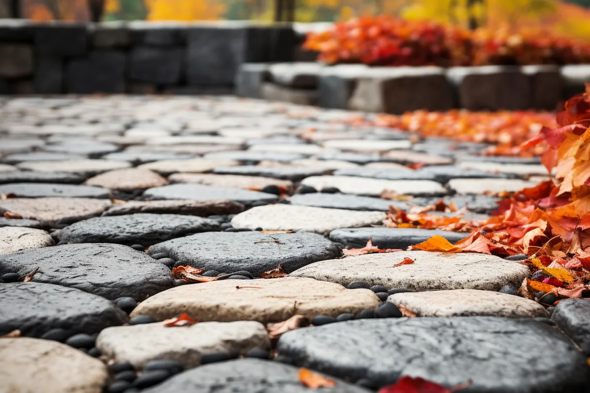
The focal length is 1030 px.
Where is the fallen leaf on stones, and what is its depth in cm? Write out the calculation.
Pixel: (367, 250)
Endpoints: (342, 252), (403, 250)
Size in pixels = √((403 - 342)² + (252 - 250)²) = 61 px
Physical size ≈ 6.9 cm
Depth = focal length × physical size / size in pixels = 1030 × 6.9 / 61 = 116.5 cm
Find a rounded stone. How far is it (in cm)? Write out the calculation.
Pixel: (257, 301)
Endpoints: (131, 313), (377, 298)
Size in pixels = √((377 - 131)² + (313 - 298)²) = 246 px
Physical size ≈ 22.8 cm
Depth = focal length × physical size / size in pixels = 1030 × 22.8 / 246 = 95.5 cm
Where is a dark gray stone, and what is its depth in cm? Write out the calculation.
Pixel: (248, 251)
Endpoints: (149, 250), (339, 250)
Size in pixels = 339 - 149 = 190 px
Physical size ≈ 20.9 cm
Depth = focal length × physical size / size in pixels = 1030 × 20.9 / 190 = 113.3 cm
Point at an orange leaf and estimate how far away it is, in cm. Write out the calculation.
Pixel: (437, 245)
Endpoints: (411, 246), (460, 249)
Size in pixels = √((460 - 411)² + (249 - 246)²) = 49 px
Physical size ≈ 5.4 cm
Depth = focal length × physical size / size in pixels = 1030 × 5.4 / 49 = 113.5 cm
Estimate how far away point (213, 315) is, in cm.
93.3
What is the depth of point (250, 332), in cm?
89.1
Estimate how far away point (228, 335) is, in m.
0.884
